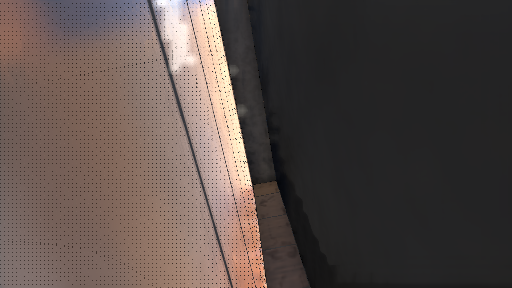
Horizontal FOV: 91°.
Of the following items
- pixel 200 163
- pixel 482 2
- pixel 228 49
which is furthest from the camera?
pixel 228 49

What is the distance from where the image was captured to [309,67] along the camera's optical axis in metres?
0.220

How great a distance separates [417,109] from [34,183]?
0.351ft

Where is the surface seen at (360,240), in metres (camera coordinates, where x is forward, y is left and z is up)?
(0.176, -0.073, -0.068)

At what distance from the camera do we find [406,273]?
0.401 ft

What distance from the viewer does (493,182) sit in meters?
0.068

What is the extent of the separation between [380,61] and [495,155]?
59mm

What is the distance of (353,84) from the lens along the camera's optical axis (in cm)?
14.0

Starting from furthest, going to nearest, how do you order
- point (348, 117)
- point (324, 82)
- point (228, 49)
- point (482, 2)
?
point (228, 49) → point (324, 82) → point (348, 117) → point (482, 2)

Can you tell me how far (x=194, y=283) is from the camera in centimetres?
8.0

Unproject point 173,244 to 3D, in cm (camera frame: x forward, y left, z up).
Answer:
(6.9, 2.3, -2.7)

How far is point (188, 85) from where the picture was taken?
12.8 centimetres

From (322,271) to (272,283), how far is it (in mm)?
232

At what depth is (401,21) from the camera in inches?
3.60

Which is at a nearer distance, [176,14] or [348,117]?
[176,14]

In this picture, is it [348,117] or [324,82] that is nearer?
[348,117]

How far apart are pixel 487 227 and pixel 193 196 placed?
0.309 feet

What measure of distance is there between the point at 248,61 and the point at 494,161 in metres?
0.749

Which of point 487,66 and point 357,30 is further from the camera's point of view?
point 357,30

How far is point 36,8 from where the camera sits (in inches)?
1.39

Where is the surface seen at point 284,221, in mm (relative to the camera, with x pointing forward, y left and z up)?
(708, -80, -218)

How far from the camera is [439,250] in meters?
0.095

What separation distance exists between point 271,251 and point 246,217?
1.071ft
